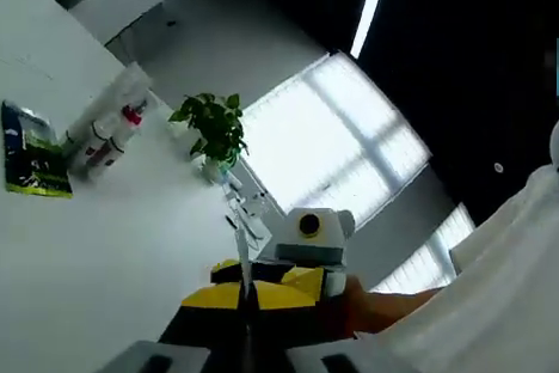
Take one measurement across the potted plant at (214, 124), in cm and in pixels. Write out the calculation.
Real size ≈ 37.5 cm
Edge pixels: (196, 95), (236, 161)
Size in pixels = √((236 - 196)² + (161 - 95)²) = 77 px
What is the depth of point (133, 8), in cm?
228.9
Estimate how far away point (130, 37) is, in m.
3.00
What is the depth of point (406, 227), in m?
2.21
